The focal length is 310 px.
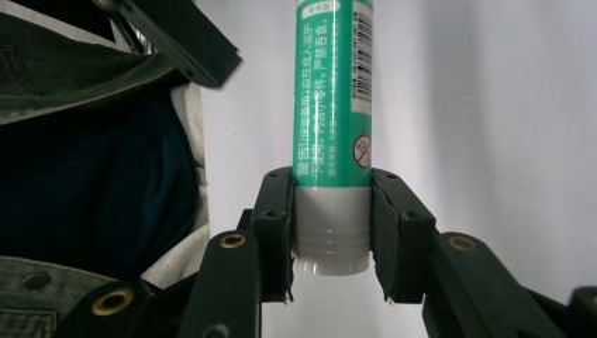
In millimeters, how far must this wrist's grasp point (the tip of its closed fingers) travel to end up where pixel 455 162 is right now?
93

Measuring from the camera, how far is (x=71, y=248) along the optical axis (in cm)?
29.7

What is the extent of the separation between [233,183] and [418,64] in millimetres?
148

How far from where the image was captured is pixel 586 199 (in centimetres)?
14.0

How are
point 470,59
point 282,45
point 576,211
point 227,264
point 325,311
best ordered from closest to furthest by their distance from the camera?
point 227,264 < point 576,211 < point 470,59 < point 325,311 < point 282,45

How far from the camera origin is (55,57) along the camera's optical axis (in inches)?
13.90

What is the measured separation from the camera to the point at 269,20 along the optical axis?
0.22 metres

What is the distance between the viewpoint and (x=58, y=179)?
0.29 metres

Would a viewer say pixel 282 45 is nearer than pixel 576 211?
No

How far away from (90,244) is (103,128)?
4.84 inches

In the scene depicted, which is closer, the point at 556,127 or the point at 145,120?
the point at 556,127

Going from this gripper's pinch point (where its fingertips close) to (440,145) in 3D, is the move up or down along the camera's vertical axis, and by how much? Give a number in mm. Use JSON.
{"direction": "up", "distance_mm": 22}

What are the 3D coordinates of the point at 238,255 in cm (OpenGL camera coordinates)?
(-1.2, -1.8, -6.4)

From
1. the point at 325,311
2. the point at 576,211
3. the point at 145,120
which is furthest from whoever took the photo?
the point at 145,120

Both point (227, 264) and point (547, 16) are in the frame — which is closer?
point (227, 264)

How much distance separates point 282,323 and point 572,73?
0.703ft

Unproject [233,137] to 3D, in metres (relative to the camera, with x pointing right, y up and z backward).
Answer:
(-0.049, 0.025, -0.231)

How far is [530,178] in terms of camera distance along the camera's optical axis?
0.15 meters

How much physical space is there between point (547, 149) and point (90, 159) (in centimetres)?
37.4

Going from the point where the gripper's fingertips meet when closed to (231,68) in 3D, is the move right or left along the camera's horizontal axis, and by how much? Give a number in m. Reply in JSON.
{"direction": "left", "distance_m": 0.036}

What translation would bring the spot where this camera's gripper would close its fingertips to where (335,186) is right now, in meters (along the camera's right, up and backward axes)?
(0.001, 0.004, 0.031)

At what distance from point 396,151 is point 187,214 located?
0.26m

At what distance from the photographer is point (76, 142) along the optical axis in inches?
12.24

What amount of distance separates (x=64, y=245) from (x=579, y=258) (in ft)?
1.28

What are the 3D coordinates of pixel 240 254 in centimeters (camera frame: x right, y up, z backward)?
(-1.2, -1.8, -6.4)

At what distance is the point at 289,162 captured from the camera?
0.685 feet

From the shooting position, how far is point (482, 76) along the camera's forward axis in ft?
0.53
